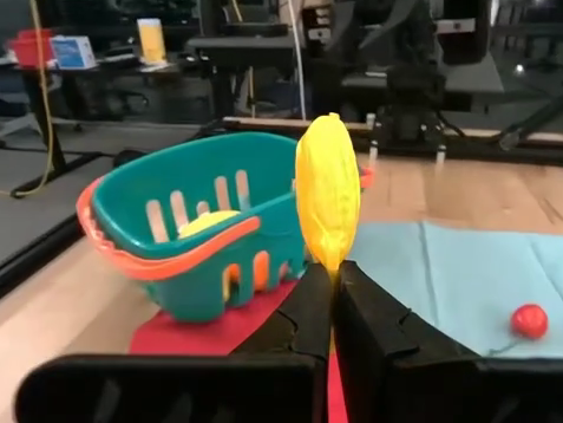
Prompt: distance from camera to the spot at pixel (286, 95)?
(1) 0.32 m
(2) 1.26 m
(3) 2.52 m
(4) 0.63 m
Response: (3)

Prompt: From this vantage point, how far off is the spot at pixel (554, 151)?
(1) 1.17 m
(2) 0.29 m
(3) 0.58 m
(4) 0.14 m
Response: (3)

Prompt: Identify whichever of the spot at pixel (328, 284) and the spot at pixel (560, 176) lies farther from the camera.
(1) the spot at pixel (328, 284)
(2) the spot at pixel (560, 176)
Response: (2)

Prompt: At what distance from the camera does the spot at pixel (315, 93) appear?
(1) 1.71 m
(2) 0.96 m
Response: (2)

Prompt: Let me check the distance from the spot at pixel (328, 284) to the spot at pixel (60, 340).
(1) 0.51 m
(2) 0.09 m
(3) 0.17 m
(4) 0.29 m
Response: (4)

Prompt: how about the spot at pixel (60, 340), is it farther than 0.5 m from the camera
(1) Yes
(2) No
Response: (2)

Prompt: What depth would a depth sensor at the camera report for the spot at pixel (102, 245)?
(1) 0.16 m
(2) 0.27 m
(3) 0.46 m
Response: (2)

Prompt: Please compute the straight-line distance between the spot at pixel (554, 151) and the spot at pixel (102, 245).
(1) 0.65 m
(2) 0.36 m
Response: (1)

